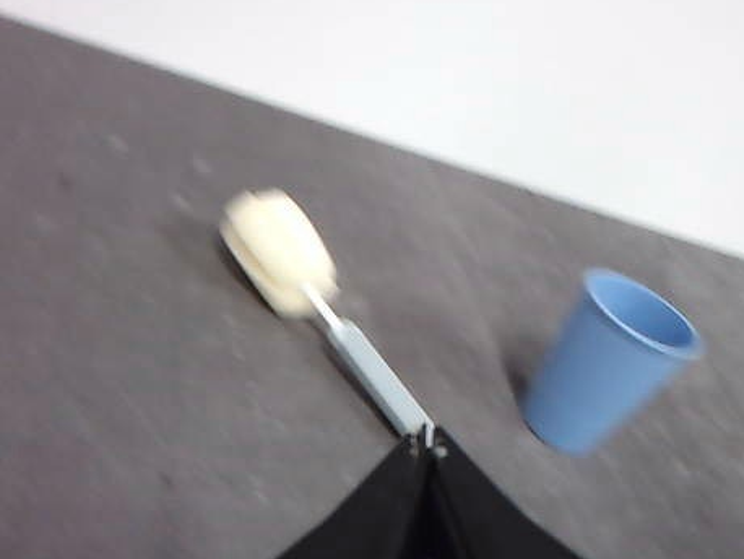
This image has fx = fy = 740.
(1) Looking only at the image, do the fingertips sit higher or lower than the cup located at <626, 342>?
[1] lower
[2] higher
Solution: 1
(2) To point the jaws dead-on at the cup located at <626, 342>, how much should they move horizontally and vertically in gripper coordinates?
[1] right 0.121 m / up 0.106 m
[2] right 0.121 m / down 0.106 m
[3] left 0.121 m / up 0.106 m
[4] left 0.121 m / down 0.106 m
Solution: 2
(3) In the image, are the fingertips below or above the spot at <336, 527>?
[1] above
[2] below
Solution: 1
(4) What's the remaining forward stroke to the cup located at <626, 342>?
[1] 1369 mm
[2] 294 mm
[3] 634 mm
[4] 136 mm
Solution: 2
